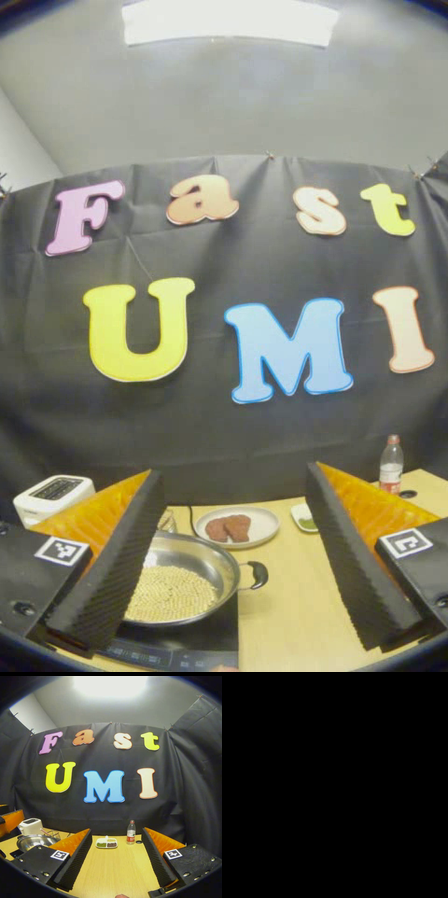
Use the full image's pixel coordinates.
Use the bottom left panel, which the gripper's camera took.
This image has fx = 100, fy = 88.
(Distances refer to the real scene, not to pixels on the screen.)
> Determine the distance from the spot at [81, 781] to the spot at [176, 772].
About 0.842m.
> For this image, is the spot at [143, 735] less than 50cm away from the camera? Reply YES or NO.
NO.
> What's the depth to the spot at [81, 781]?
I'd estimate 0.821m.
